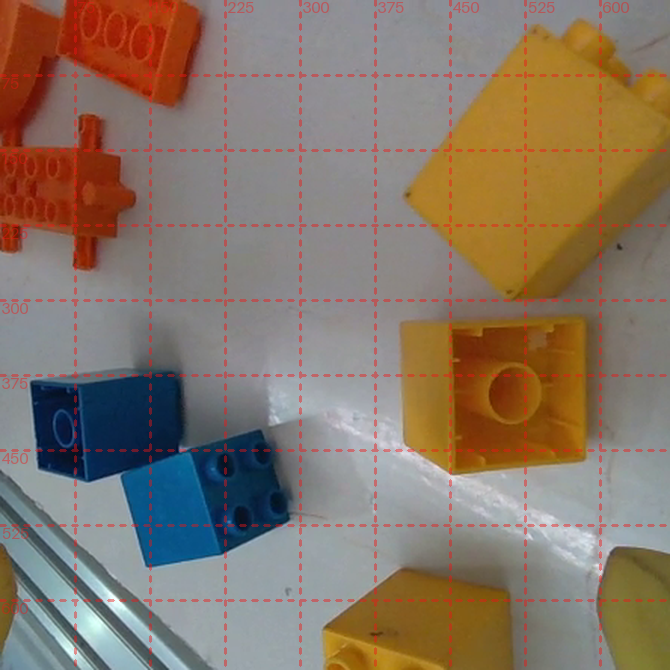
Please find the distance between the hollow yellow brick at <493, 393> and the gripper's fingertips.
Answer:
60 mm
